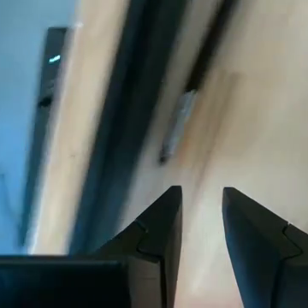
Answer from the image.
<question>Sideways and up-down adjustment to point the claw at the thin brush at column 179, row 126? I need it in centimeters. Reply in plain English.</question>
<answer>1.0 centimetres to the left and 2.6 centimetres up to line up with the thin brush at column 179, row 126.</answer>
<question>How far forward until the jaws are level with the thin brush at column 179, row 126? I need it in centimeters. Tell me briefly.</question>
<answer>The thin brush at column 179, row 126 is 2.1 centimetres ahead.</answer>
